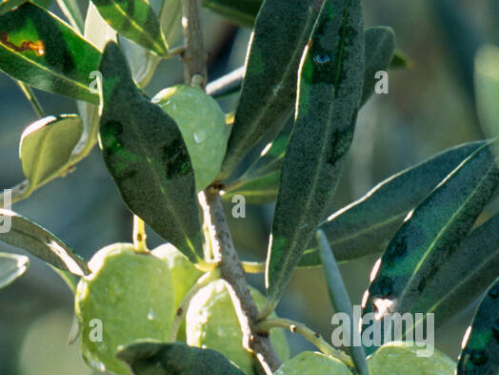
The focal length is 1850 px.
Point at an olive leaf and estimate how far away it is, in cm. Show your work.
Pixel: (148, 157)
Opposite edges: (105, 49), (192, 258)
Size in pixels = √((192 - 105)² + (258 - 49)²) = 226 px
Real size ≈ 3.7 cm
Depth = focal length · real size / size in pixels = 1850 · 3.7 / 226 = 30.3 cm
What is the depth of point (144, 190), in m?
0.304
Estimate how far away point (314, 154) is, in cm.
31.4
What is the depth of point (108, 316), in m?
0.310
